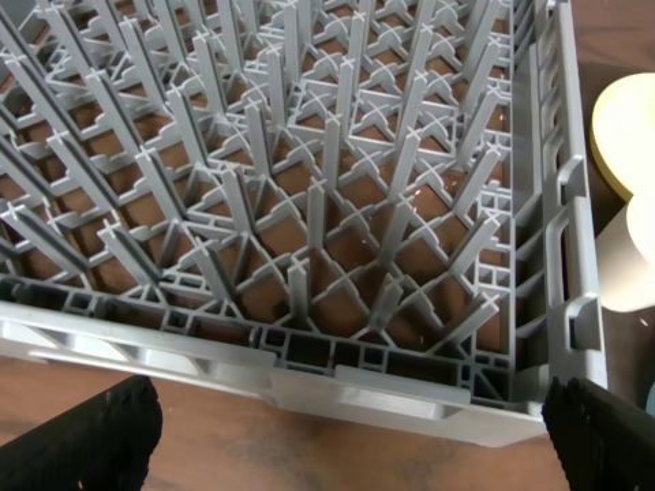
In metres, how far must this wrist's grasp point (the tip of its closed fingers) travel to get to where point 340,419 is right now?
0.208

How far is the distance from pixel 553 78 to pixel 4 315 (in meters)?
0.382

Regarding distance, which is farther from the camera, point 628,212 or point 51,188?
point 51,188

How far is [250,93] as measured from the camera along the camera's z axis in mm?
391

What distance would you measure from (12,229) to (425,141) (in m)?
0.329

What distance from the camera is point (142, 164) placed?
276 millimetres

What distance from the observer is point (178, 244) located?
333 mm

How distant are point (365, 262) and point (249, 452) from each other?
0.151 m

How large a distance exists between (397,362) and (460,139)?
0.206 meters

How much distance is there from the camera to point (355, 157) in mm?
373

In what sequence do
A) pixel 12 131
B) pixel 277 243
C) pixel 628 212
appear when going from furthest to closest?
1. pixel 12 131
2. pixel 277 243
3. pixel 628 212

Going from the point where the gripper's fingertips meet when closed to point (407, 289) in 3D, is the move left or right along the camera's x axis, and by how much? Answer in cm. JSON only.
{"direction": "right", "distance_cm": 5.3}

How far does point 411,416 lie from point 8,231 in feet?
1.024

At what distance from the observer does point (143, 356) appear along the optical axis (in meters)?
0.241

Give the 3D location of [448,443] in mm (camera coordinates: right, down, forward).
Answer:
(80, 131, 287)

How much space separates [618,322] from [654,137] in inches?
8.02

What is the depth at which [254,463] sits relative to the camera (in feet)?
0.920

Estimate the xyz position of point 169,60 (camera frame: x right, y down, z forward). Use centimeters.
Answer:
(-14.2, -16.7, 40.8)

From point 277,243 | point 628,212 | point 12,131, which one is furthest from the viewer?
point 12,131

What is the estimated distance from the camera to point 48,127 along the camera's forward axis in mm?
383

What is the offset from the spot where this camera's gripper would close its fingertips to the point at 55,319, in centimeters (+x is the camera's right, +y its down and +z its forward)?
(-13.2, 0.1, 11.9)

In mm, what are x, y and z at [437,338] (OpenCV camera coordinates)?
(77, 65, 306)

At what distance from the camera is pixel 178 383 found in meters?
0.301

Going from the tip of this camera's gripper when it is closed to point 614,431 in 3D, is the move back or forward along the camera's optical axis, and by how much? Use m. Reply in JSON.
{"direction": "back", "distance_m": 0.023}

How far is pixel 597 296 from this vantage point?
22.9 cm

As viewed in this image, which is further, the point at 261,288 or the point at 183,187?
the point at 183,187

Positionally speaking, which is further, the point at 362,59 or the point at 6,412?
the point at 362,59
